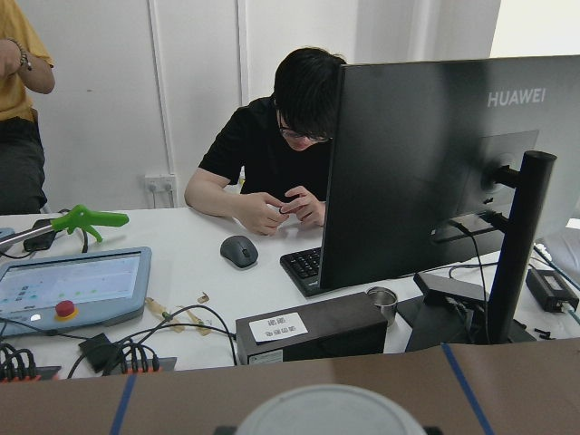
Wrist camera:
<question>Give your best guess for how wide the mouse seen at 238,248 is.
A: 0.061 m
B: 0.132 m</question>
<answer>A</answer>
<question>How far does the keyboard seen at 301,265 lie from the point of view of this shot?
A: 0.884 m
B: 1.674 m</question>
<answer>A</answer>
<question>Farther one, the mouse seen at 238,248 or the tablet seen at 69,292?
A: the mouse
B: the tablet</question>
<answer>A</answer>
